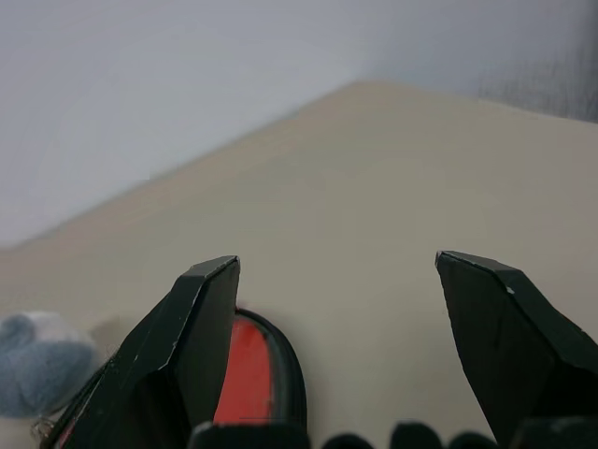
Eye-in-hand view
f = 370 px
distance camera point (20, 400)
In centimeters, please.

Maybe 23.6 cm.

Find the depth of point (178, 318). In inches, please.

2.6 in, roughly.

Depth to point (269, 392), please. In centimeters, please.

I'd say 19.4 cm.

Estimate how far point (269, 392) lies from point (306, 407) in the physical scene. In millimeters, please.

About 21 mm, straight-line.

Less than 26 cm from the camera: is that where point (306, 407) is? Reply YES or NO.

YES

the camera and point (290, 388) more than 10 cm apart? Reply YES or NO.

YES

